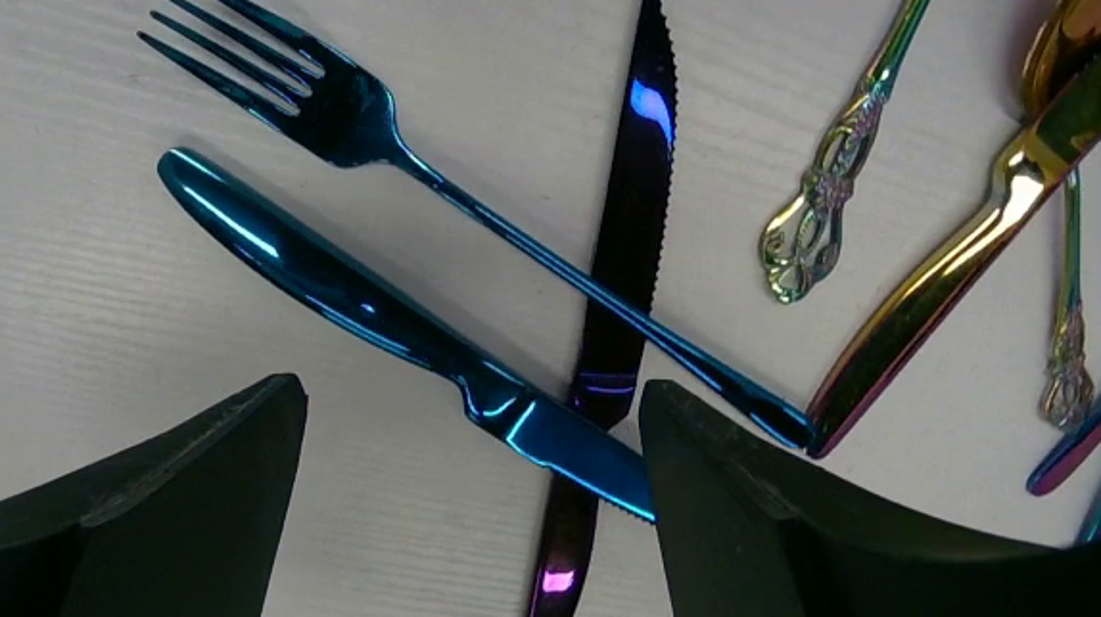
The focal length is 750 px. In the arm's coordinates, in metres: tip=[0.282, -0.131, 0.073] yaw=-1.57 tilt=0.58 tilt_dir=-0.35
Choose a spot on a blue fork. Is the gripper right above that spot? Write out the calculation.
Blue fork: pixel (353, 123)
Going straight down, the gripper lands at: (433, 300)
Offset right in the picture ≈ -0.018 m
Offset up in the picture ≈ 0.048 m
Picture right, in the arm's axes = (cos(yaw), sin(yaw)) = (cos(-1.57), sin(-1.57)) = (0.001, -1.000)
Picture up, in the arm's axes = (-sin(yaw), cos(yaw)) = (1.000, 0.001)
Move = offset right × picture right + offset up × picture up = -0.018 × (0.001, -1.000) + 0.048 × (1.000, 0.001) = (0.048, 0.018) m
Goal = tip + move = (0.282, -0.131) + (0.048, 0.018) = (0.330, -0.113) m
Length of the move = √(0.048² + 0.018²) = 0.051 m
Lined up (within 0.02 m)? 0.051 ≥ 0.02, so no
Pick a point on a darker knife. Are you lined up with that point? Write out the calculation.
Darker knife: pixel (633, 219)
Going straight down, the gripper lands at: (433, 300)
Offset right in the picture ≈ 0.054 m
Offset up in the picture ≈ 0.021 m
Picture right, in the arm's axes = (cos(yaw), sin(yaw)) = (cos(-1.57), sin(-1.57)) = (0.001, -1.000)
Picture up, in the arm's axes = (-sin(yaw), cos(yaw)) = (1.000, 0.001)
Move = offset right × picture right + offset up × picture up = 0.054 × (0.001, -1.000) + 0.021 × (1.000, 0.001) = (0.021, -0.054) m
Goal = tip + move = (0.282, -0.131) + (0.021, -0.054) = (0.303, -0.185) m
Length of the move = √(0.021² + (-0.054)²) = 0.058 m
Lined up (within 0.02 m)? 0.058 ≥ 0.02, so no
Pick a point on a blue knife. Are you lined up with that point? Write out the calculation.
Blue knife: pixel (353, 305)
Going straight down, the gripper lands at: (433, 300)
Offset right in the picture ≈ -0.021 m
Offset up in the picture ≈ 0.002 m
Picture right, in the arm's axes = (cos(yaw), sin(yaw)) = (cos(-1.57), sin(-1.57)) = (0.001, -1.000)
Picture up, in the arm's axes = (-sin(yaw), cos(yaw)) = (1.000, 0.001)
Move = offset right × picture right + offset up × picture up = -0.021 × (0.001, -1.000) + 0.002 × (1.000, 0.001) = (0.002, 0.021) m
Goal = tip + move = (0.282, -0.131) + (0.002, 0.021) = (0.284, -0.110) m
Length of the move = √(0.002² + 0.021²) = 0.021 m
Lined up (within 0.02 m)? 0.021 ≥ 0.02, so no
